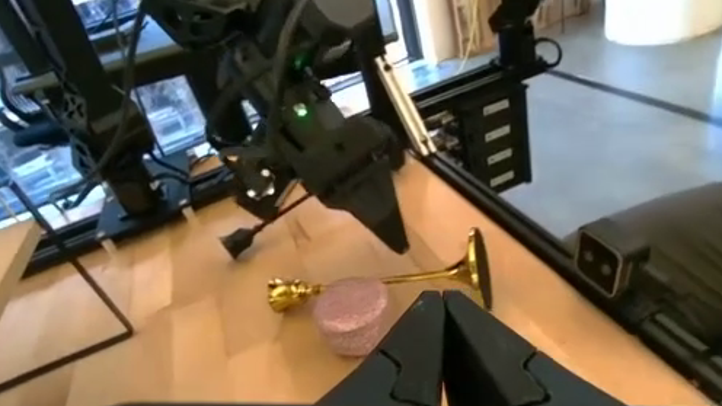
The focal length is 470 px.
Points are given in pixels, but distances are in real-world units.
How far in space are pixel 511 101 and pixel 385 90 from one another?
22.5 cm

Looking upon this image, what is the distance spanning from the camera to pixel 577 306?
0.36 meters

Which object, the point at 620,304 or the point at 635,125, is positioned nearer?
the point at 620,304

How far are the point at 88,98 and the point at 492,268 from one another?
19.01 inches

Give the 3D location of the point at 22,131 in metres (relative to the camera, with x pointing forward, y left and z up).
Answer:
(2.693, 1.829, 0.382)

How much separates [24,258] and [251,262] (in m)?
0.21

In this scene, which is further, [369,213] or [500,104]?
[500,104]

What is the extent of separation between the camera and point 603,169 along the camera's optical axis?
197.4cm

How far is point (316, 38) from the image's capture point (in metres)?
0.34

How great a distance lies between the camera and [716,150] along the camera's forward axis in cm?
186.4

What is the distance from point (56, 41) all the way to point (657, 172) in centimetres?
203.0

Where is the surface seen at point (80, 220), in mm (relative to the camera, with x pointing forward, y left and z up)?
(691, 395, -26)

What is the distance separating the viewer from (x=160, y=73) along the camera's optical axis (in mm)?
956

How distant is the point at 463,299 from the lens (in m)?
0.10

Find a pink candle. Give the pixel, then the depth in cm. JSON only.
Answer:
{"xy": [348, 312], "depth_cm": 36.8}

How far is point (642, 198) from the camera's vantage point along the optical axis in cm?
173.8

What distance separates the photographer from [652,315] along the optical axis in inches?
12.70
